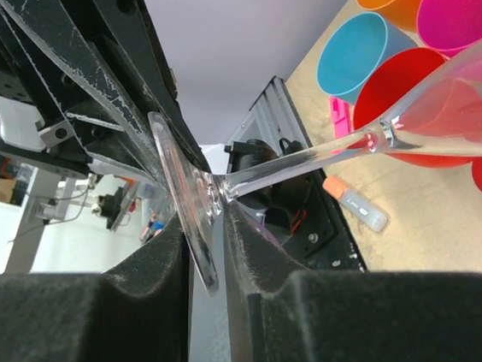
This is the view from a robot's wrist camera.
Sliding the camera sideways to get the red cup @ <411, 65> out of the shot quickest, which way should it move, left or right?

left

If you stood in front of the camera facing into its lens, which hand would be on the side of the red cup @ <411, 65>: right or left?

left

